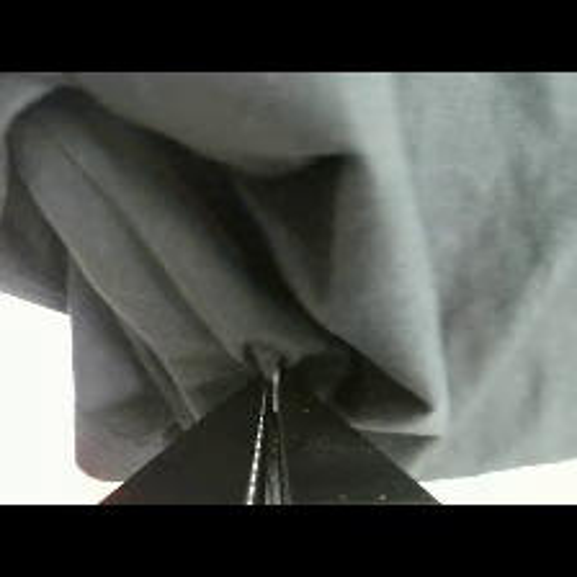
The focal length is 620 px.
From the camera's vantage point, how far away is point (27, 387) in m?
0.228

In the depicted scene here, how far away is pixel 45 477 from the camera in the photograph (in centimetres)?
23.7

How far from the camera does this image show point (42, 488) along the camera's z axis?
0.237 m

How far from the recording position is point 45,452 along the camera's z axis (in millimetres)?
236

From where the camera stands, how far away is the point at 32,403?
23.0cm

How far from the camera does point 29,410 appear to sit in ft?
0.757
